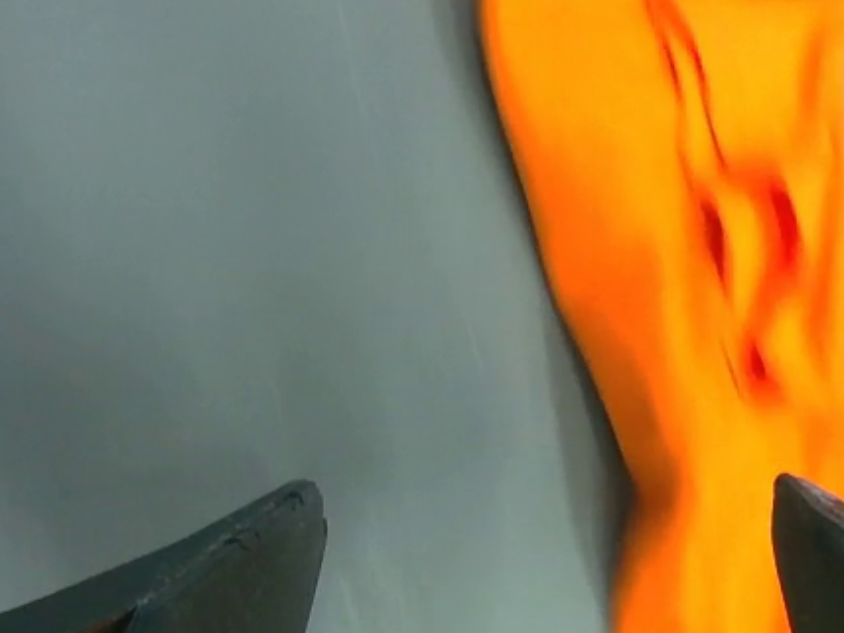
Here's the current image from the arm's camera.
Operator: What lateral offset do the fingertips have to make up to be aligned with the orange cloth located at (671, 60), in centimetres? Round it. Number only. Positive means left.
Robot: -4
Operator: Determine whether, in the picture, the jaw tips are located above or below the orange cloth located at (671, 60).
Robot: below
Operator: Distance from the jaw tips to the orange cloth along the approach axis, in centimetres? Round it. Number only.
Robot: 16
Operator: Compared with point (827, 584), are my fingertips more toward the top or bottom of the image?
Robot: top
